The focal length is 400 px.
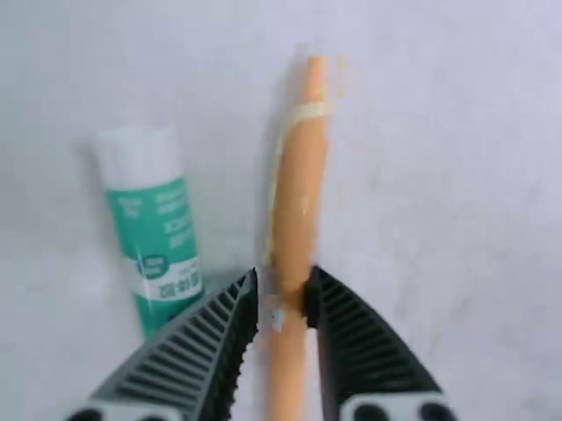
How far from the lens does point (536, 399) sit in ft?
0.494

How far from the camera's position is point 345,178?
0.406 feet

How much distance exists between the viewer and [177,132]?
11.8 cm

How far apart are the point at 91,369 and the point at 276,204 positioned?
91 millimetres

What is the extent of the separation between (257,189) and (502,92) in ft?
0.255

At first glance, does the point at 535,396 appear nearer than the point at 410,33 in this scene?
No

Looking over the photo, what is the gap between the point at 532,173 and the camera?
0.407ft

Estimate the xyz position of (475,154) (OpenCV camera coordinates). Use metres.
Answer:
(0.060, -0.017, 0.122)

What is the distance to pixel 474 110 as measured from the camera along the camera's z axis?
0.387 ft

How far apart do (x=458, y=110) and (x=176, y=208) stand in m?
0.089

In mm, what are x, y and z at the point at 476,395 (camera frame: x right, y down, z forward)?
(73, 69, 149)

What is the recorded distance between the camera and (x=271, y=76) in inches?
4.49

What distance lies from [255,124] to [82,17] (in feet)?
0.180

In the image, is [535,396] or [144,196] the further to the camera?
[535,396]

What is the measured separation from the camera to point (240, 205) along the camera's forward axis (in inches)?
4.95

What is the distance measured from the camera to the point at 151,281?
0.405ft

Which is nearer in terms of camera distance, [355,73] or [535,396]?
[355,73]

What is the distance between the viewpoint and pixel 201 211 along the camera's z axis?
4.97 inches

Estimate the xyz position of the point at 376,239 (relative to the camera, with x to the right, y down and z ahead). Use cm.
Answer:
(3.1, 0.9, 13.0)

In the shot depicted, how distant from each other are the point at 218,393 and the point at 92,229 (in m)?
0.070

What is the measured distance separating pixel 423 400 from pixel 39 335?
128mm
